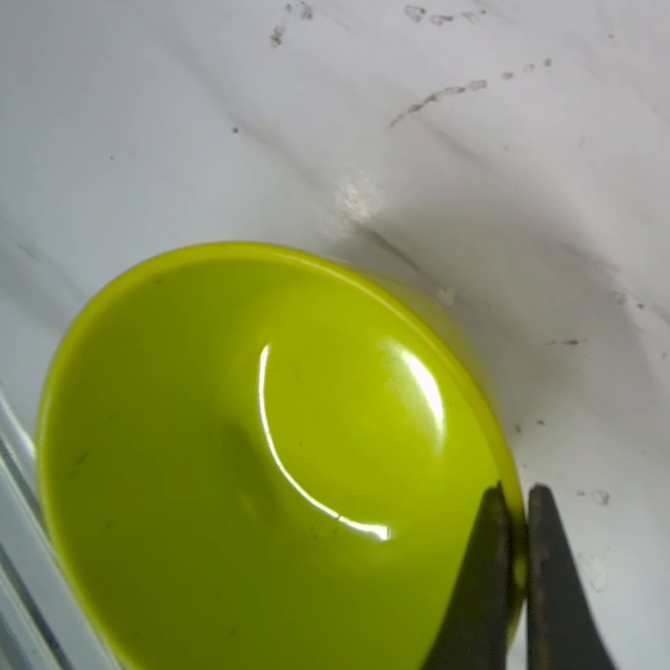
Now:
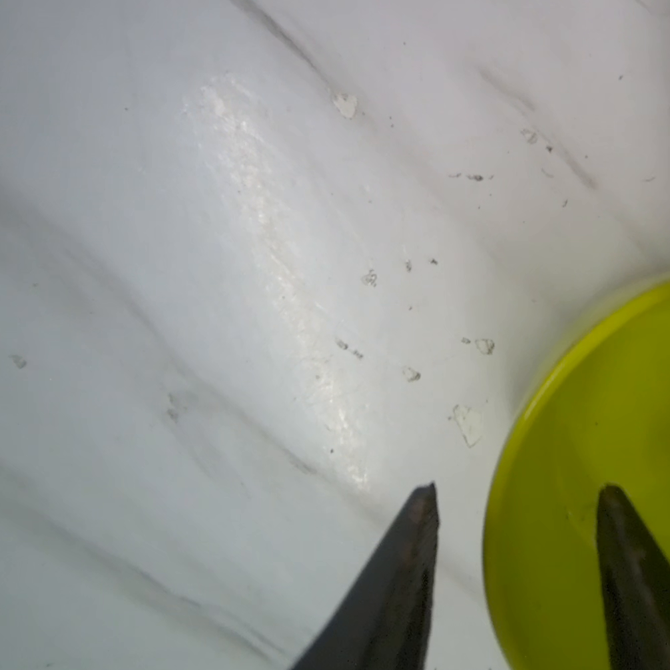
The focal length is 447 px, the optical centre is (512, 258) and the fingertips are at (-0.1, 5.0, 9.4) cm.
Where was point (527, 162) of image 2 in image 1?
[619, 321]
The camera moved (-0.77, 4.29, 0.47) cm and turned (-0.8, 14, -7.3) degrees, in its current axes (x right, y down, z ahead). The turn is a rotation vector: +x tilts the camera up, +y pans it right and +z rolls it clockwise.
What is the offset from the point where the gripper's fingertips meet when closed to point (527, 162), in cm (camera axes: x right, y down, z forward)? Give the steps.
In image 1: (619, 321)
Lens distortion: small
Corrected for the turn = (619, 321) rotated by (0.8, -14, 7.3) degrees = (500, 319)
Parallax in y = 319 - 162 = 157 px
Pixels from centre = 319 - 258 = 61 px
Depth = (focal length * move down - pixels from centre * move ahead) / parallax = (447 * 4.29 - 61 * 0.47) / 157 = (1917.63 - 28.67) / 157 = 1888.96 / 157 = 12.0 cm
Right of the camera ~ 0.4 cm
Down from the camera ~ -2.4 cm
Offset = (right, down, depth) - fingertips = (0.4, -2.4, 12.0) - (-0.1, 5.0, 9.4) = (0.5, -7.4, 2.6) cm
Between the fingers? no
